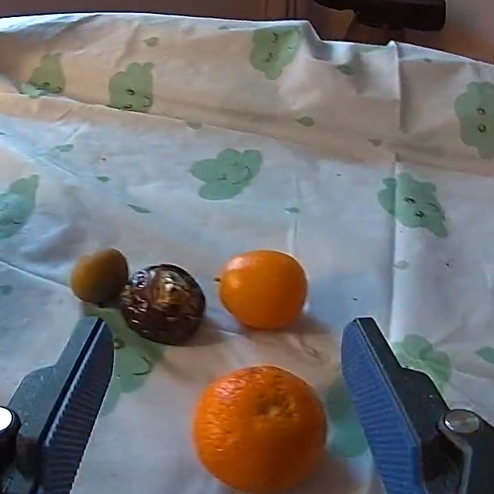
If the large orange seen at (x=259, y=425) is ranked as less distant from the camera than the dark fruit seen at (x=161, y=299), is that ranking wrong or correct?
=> Correct.
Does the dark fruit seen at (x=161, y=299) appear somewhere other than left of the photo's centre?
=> No.
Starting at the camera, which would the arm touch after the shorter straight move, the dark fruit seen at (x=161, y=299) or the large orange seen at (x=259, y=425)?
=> The large orange.
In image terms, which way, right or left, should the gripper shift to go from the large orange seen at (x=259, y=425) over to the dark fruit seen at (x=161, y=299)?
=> Left.
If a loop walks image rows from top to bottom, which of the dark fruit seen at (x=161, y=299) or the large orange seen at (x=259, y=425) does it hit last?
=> The large orange.
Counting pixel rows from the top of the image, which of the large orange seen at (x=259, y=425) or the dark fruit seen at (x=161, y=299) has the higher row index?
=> The large orange.
